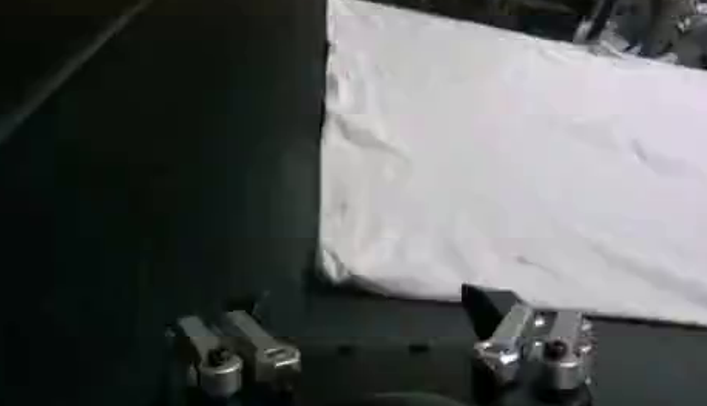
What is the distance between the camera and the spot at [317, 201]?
Roughly 34.0 centimetres

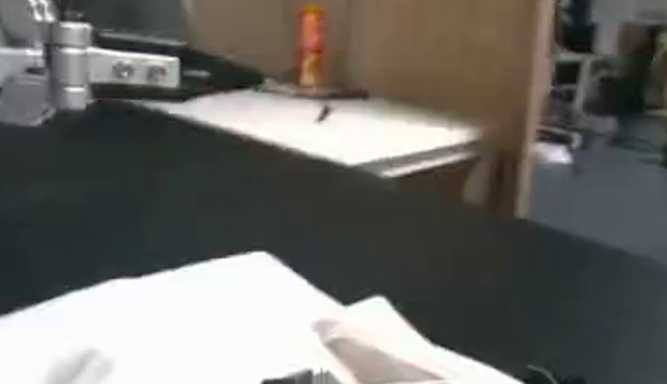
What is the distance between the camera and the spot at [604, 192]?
Roughly 379.7 centimetres

